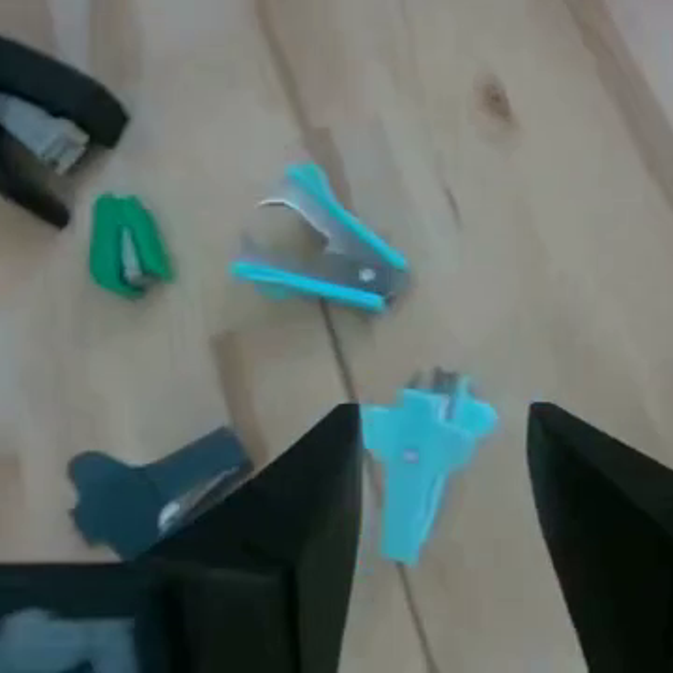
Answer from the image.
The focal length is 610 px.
[request] From the camera's view, to which side is the gripper displaced from the dark grey remover @ [152, 492], left or right?
[reply] right
[request] To slide the light-teal clawed staple remover @ [425, 449] away from the small green plastic remover @ [124, 245], which way do I push it, right or left, from the camera's view?
[reply] right
[request] To bring the light-teal clawed staple remover @ [425, 449] horizontally closer to the dark grey remover @ [152, 492], is moving it rightward in the image the wrong way?
[reply] yes
[request] Which of left or right would make the claim 'the small green plastic remover @ [124, 245] isn't on the gripper's ___' the truth, judging by the camera view?
[reply] right
